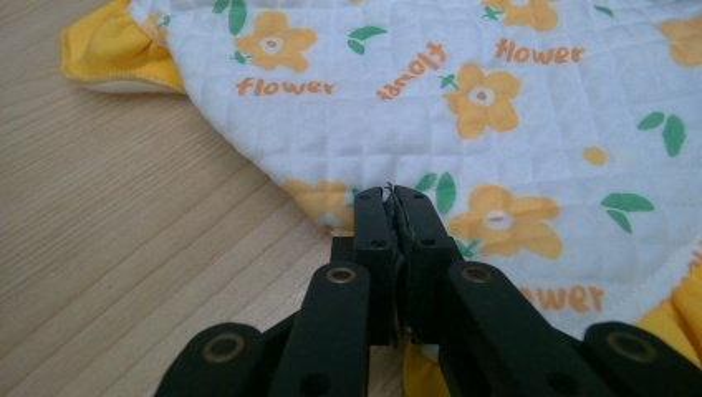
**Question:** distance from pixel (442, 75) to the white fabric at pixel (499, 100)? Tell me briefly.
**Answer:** Just about 0.021m.

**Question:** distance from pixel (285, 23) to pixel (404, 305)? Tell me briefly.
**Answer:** Just about 0.113m.

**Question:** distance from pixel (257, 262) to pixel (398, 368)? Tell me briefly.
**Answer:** Just about 0.054m.

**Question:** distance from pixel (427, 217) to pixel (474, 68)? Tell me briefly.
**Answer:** Just about 0.072m.

